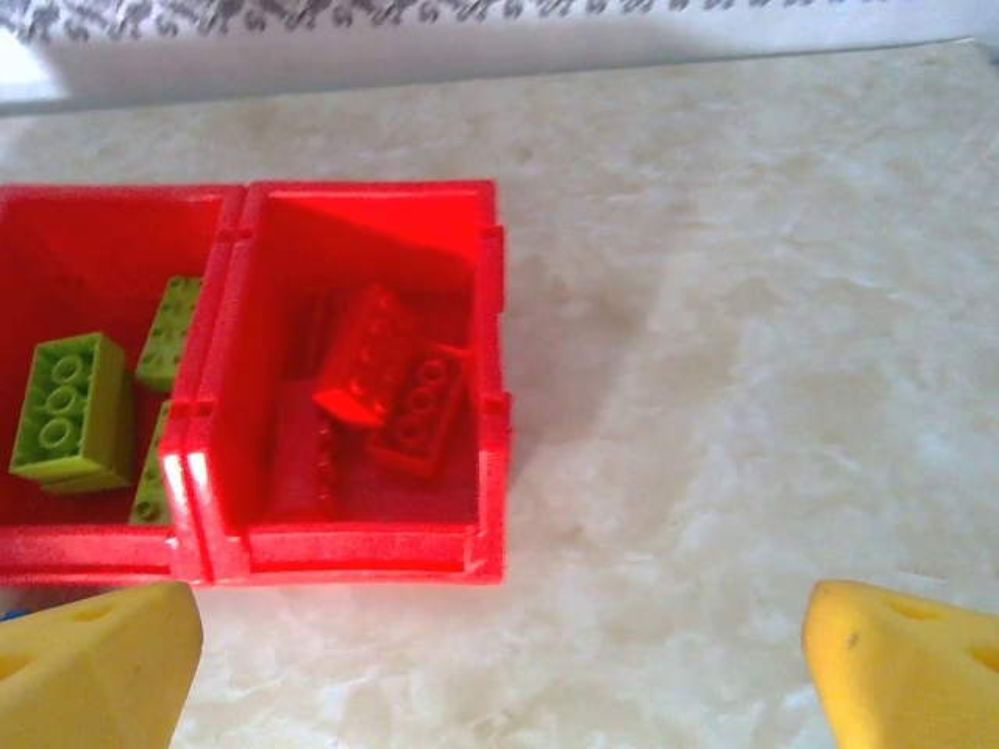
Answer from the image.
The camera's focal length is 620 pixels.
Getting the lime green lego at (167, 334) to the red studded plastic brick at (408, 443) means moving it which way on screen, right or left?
right

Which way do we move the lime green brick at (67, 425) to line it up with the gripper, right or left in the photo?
right

